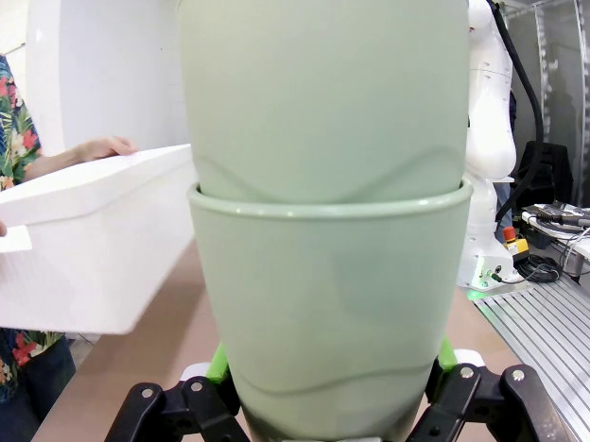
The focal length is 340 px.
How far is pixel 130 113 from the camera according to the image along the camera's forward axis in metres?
2.374

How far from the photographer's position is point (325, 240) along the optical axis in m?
0.066

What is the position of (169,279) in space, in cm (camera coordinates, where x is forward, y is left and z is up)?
(66.3, 25.6, -11.8)

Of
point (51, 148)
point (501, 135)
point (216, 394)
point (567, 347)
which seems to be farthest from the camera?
point (51, 148)

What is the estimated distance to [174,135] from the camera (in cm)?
337.6

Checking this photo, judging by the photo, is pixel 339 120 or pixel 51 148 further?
pixel 51 148

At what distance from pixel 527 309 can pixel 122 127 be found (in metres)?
2.565

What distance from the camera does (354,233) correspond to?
0.065 meters

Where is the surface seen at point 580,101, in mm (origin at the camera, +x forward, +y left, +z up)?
(2193, -2589, 1104)

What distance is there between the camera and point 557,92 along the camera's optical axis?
2.454 m

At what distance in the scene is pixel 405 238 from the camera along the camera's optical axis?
0.067 m

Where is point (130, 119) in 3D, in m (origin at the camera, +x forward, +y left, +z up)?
(2.387, 1.280, 0.795)

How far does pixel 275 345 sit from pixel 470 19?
2.632 ft

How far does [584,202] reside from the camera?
7.543 ft

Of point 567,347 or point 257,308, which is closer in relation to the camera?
point 257,308

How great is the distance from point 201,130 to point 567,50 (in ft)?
12.065

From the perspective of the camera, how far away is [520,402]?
6.9 centimetres

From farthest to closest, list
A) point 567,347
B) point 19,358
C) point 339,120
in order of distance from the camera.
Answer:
point 567,347
point 19,358
point 339,120

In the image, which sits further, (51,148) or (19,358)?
(51,148)

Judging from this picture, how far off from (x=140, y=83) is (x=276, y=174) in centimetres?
299.0

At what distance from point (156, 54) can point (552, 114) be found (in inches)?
153.52

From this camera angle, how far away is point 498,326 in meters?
0.640

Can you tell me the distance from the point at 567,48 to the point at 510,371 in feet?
11.995
